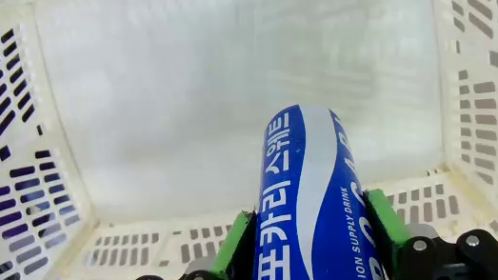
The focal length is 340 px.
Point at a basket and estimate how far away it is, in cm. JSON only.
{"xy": [176, 6], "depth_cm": 24.9}
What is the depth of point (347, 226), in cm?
11.2
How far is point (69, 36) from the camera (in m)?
0.253
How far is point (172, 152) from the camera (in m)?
0.287
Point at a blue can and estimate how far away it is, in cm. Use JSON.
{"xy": [318, 277], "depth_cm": 9.3}
